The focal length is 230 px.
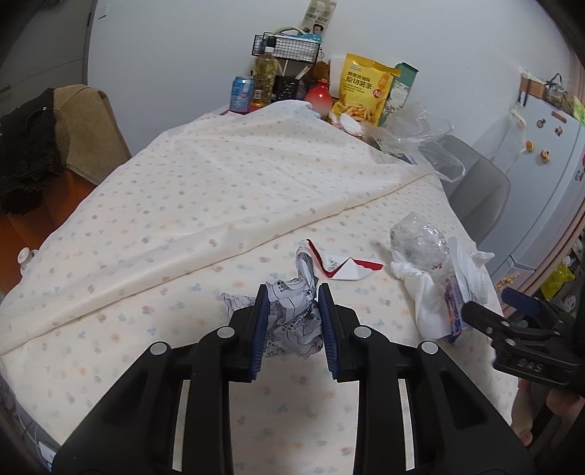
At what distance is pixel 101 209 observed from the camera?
0.210m

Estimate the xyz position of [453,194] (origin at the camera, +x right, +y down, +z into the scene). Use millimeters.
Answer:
(644, -158, 723)

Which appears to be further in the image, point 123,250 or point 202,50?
point 202,50

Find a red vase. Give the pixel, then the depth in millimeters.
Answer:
(317, 97), 667 millimeters

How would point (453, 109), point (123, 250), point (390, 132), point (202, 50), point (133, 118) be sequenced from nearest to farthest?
point (123, 250), point (390, 132), point (202, 50), point (453, 109), point (133, 118)

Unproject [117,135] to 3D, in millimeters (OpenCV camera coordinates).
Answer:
(-394, -223, 355)

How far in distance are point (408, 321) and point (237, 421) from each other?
0.630 feet

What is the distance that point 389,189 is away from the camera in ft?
1.302

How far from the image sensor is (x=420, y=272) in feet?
0.709

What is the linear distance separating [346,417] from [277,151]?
40.9 centimetres

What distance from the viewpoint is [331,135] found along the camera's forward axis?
0.510 m

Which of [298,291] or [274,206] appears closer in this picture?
[298,291]

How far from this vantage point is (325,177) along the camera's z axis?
0.383m

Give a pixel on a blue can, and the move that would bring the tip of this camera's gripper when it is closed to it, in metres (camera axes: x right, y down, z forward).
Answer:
[241,93], offset (-0.147, -0.445, 0.423)

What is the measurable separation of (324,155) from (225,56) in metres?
0.806

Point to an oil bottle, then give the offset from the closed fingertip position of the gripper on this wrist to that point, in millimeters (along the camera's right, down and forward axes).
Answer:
[264, 79], offset (-97, -575, 515)

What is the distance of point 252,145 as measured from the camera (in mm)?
409

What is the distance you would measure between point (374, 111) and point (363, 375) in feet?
2.852

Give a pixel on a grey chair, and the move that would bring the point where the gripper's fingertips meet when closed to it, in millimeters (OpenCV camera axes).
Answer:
(479, 186), offset (703, -212, 484)

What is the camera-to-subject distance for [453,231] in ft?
1.240

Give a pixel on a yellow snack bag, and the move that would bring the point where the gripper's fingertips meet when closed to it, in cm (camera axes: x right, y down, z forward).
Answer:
[366,88], offset (26.4, -55.8, 52.2)

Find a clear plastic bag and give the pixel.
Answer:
(421, 128)

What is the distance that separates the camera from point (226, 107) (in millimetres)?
624
